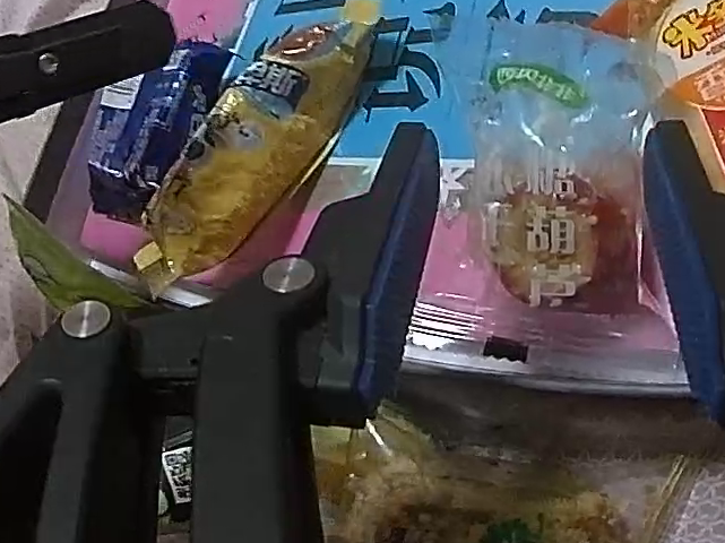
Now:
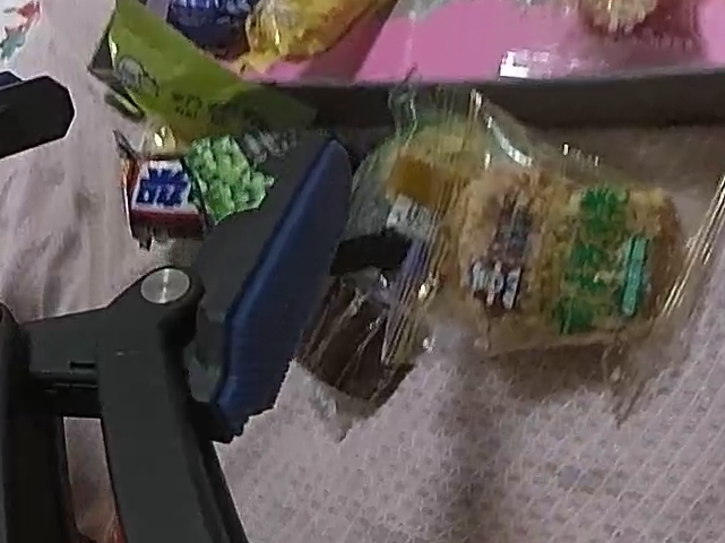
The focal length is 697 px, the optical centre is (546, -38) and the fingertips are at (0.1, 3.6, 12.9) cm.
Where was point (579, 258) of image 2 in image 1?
out of view
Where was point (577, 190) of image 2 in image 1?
[478, 522]
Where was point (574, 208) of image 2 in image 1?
out of view
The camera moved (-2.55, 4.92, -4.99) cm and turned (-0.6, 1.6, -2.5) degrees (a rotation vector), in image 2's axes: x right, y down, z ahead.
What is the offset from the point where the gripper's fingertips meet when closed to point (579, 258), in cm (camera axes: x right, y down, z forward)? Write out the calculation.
Same point in image 1: out of view, so can't triangulate
Depth ≈ 13.7 cm
Right of the camera ≈ 0.7 cm
Down from the camera ≈ 6.2 cm
From the fingertips = (right, down, depth) - fingertips = (0.7, 6.2, 13.7) - (0.1, 3.6, 12.9) = (0.6, 2.6, 0.8) cm
Between the fingers? no
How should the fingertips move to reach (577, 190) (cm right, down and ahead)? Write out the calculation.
Same point in image 1: (478, 522)
Lens distortion: too large to triangulate
Depth ≈ 14.4 cm
Right of the camera ≈ 0.7 cm
Down from the camera ≈ 4.9 cm
From the fingertips = (right, down, depth) - fingertips = (0.7, 4.9, 14.4) - (0.1, 3.6, 12.9) = (0.6, 1.3, 1.5) cm
Between the fingers? maybe
